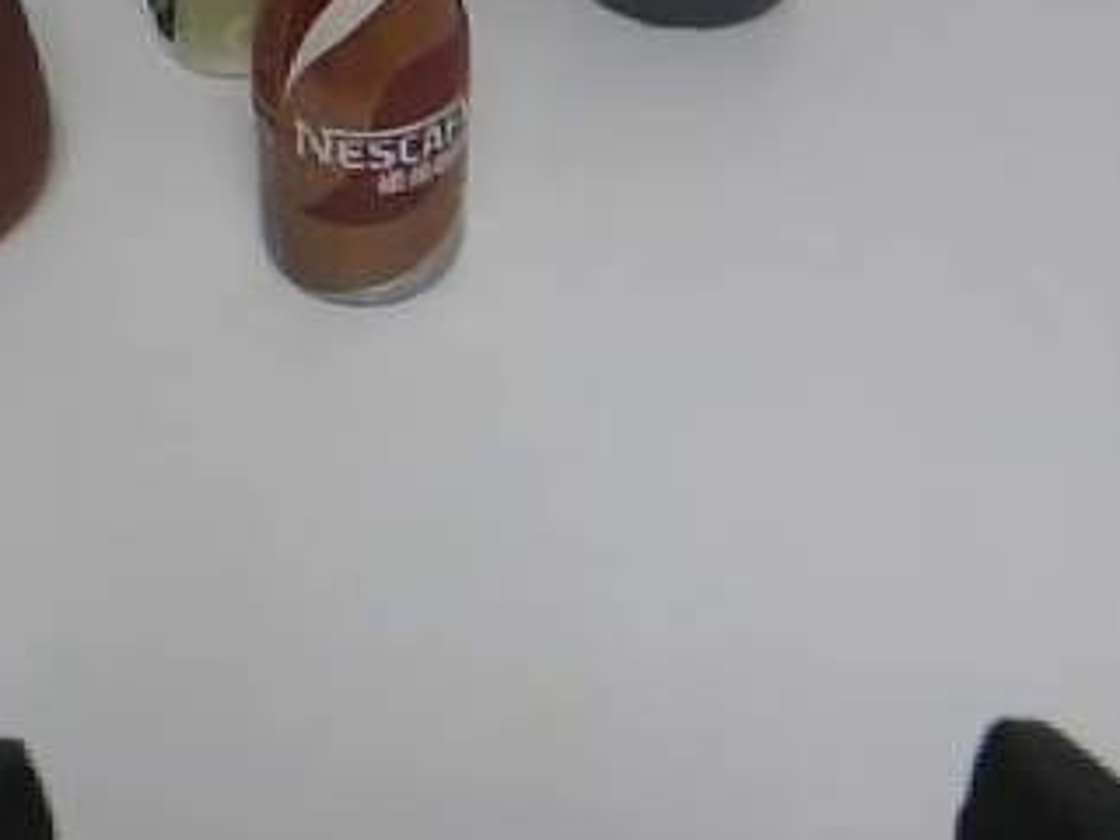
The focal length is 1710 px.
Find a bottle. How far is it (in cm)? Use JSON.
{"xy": [362, 22], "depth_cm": 39.7}
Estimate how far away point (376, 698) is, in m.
0.39
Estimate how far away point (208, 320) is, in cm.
45.6
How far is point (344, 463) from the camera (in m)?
0.43
